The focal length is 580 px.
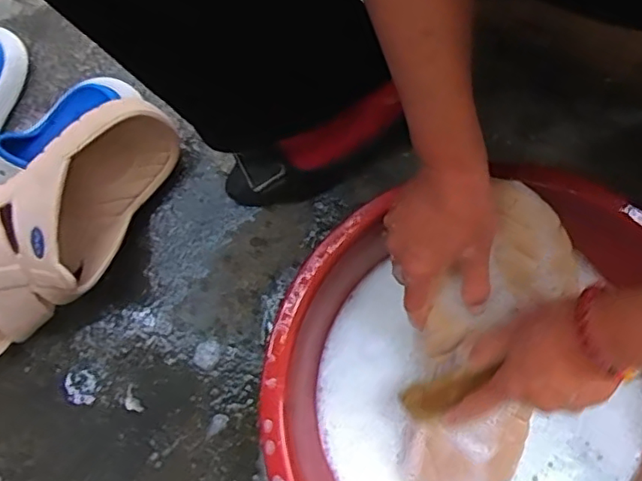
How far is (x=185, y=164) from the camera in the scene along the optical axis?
613 mm

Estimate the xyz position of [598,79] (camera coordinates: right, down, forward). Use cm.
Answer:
(28.9, -16.7, 57.4)

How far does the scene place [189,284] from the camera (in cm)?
59.1

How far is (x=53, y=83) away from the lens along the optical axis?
0.644 meters

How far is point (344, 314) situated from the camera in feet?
1.743

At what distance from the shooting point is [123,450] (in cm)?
56.7

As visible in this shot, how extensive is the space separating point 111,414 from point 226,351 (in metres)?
0.119

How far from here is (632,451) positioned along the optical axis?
501 millimetres

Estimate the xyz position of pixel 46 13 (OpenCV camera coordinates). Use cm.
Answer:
(-29.5, -24.9, 65.7)

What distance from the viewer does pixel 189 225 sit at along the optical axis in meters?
0.602

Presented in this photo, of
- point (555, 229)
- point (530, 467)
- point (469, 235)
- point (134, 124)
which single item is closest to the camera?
point (469, 235)

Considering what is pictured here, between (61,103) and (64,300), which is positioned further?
(61,103)

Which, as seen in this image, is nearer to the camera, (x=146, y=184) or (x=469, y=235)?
(x=469, y=235)

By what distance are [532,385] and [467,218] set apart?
0.376 feet

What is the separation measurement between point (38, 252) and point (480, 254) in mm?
356

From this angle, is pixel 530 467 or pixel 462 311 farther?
pixel 530 467

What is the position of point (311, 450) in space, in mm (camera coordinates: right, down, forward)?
(-6, 177, 504)

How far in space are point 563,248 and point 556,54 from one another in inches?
10.11

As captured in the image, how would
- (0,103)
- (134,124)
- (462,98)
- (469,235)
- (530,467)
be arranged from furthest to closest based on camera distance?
1. (0,103)
2. (134,124)
3. (530,467)
4. (469,235)
5. (462,98)

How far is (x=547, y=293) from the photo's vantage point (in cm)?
42.8

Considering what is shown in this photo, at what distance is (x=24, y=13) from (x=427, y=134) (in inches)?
20.63

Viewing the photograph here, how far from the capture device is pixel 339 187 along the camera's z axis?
593mm

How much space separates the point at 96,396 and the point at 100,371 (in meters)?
0.023
